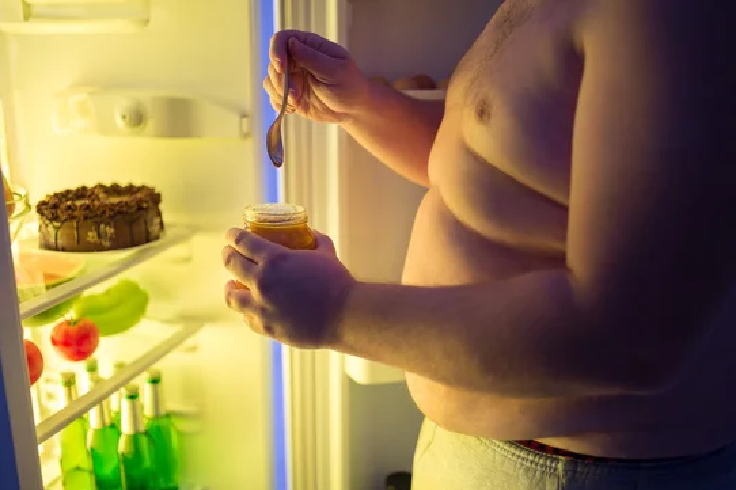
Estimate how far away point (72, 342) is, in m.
1.210
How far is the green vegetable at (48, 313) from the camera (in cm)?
115.5
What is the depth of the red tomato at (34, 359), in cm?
104.8
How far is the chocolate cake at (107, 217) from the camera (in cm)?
111.6
